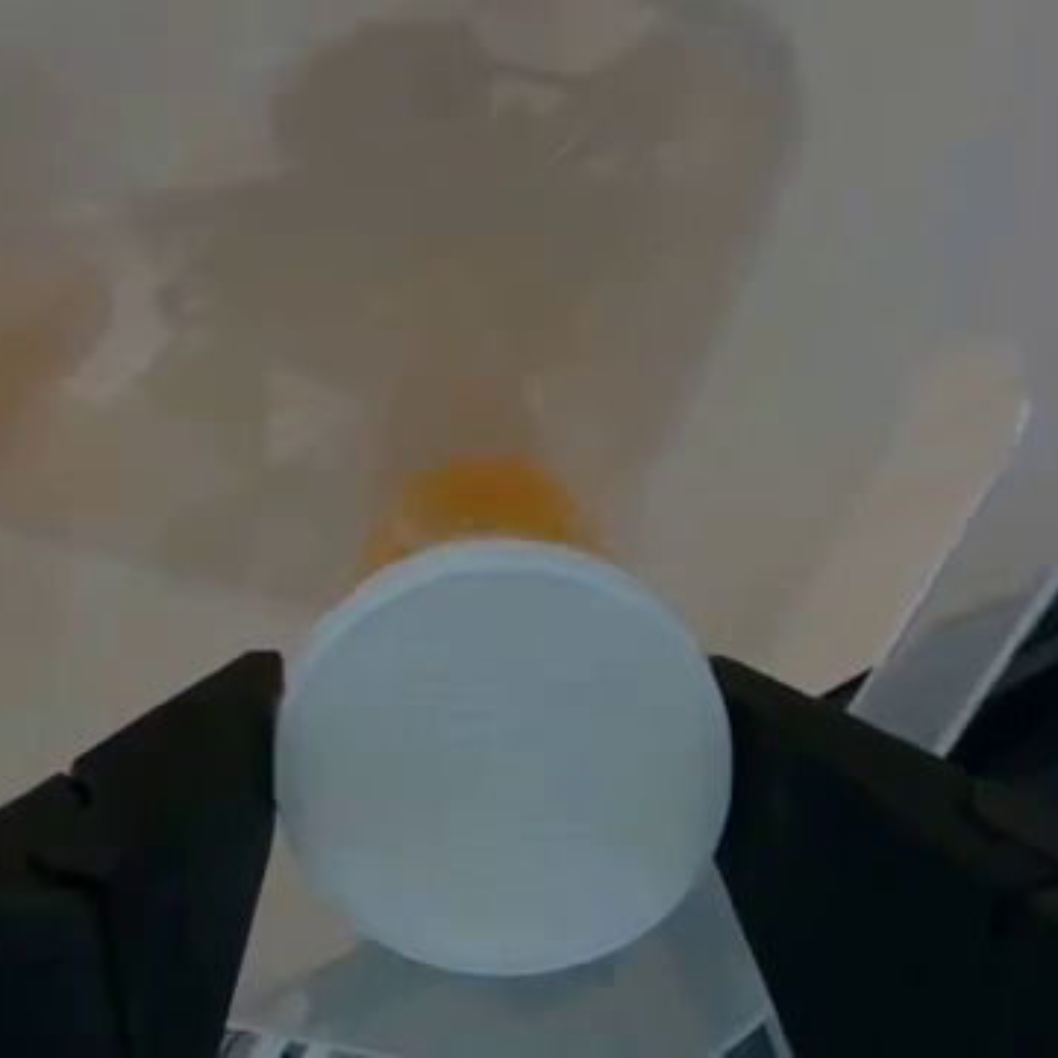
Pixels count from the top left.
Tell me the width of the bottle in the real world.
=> Maybe 0.044 m.
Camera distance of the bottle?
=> Maybe 0.090 m.
